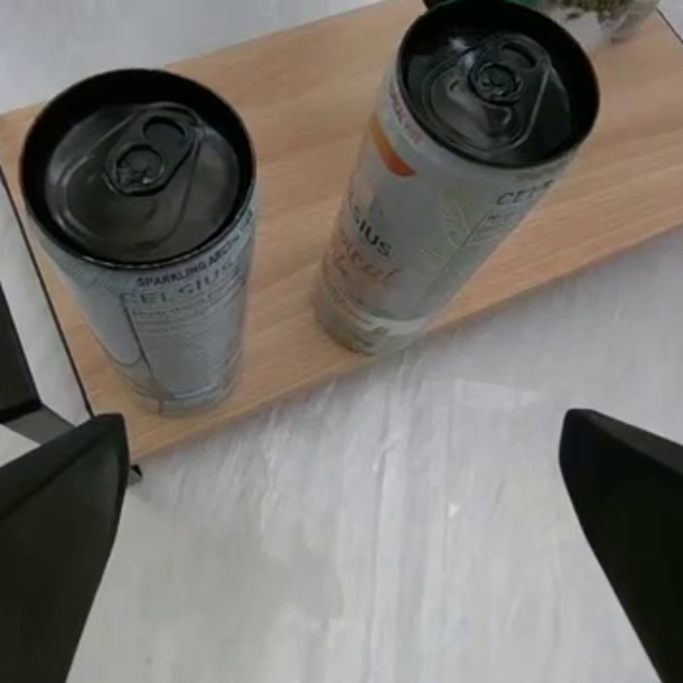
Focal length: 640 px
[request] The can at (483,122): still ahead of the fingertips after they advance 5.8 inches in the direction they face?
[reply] No.
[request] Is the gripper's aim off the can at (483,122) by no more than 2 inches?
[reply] No.
